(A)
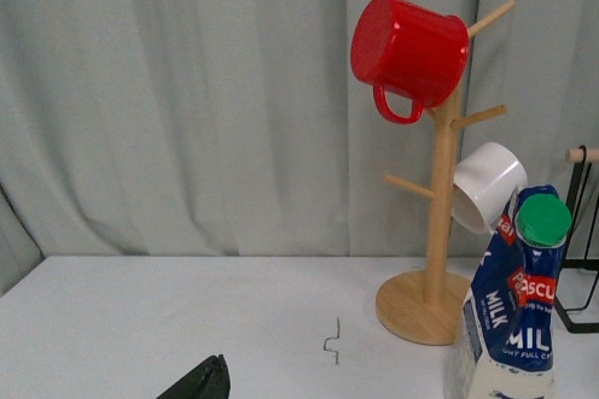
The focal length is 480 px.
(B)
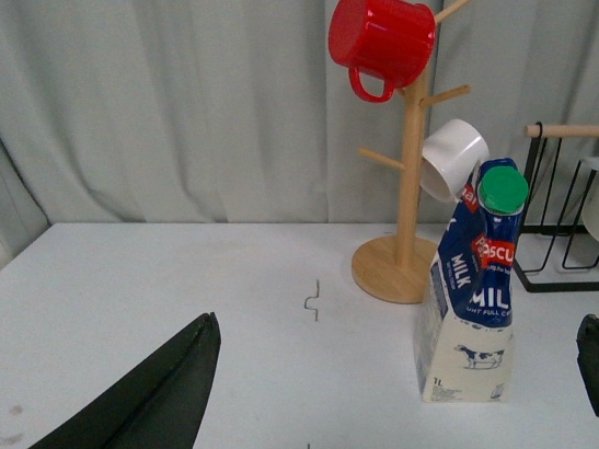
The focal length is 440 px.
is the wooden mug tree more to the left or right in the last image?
right

